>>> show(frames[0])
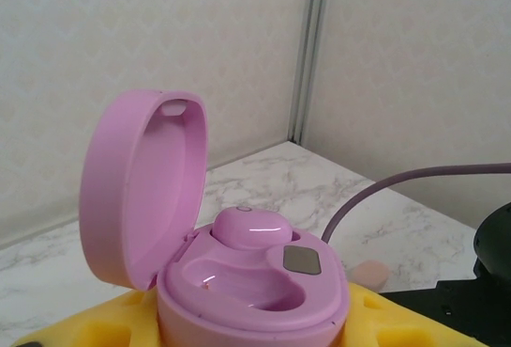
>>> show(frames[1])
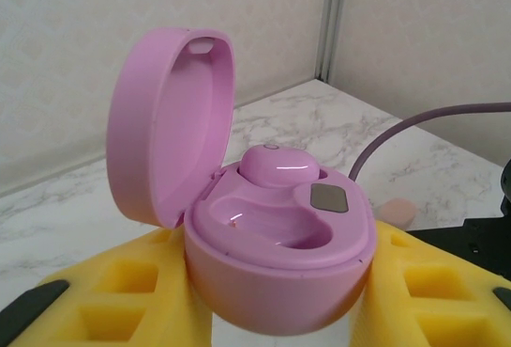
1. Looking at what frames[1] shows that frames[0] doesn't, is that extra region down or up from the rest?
Down.
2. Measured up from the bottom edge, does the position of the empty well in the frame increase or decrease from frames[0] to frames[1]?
Increase.
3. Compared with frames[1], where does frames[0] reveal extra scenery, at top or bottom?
Top.
